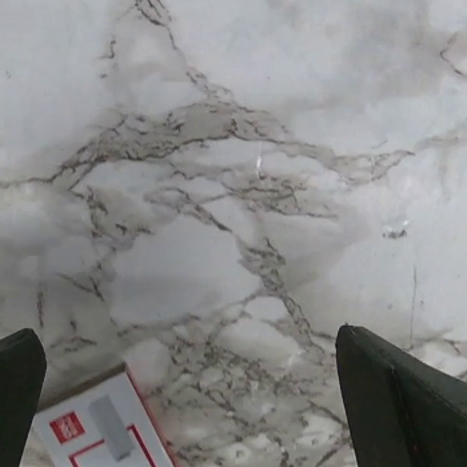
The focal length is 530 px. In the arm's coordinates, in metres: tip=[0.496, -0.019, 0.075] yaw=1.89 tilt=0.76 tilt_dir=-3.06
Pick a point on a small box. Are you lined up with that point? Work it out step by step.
Small box: pixel (104, 443)
Where the gripper would land, going straight down: (163, 303)
Offset right in the picture ~ -0.024 m
Offset up in the picture ~ -0.055 m
Picture right, in the arm's axes = (cos(yaw), sin(yaw)) = (cos(1.89), sin(1.89)) = (-0.314, 0.949)
Picture up, in the arm's axes = (-sin(yaw), cos(yaw)) = (-0.949, -0.314)
Move = offset right * picture right + offset up * picture up = -0.024 * (-0.314, 0.949) + (-0.055) * (-0.949, -0.314) = (0.060, -0.006) m
New position = tip + move = (0.496, -0.019) + (0.060, -0.006) = (0.556, -0.025) m
Length of the move = sqrt(0.060**2 + (-0.006)**2) = 0.060 m
Lined up (within 0.02 m)? 0.060 >= 0.02, so no
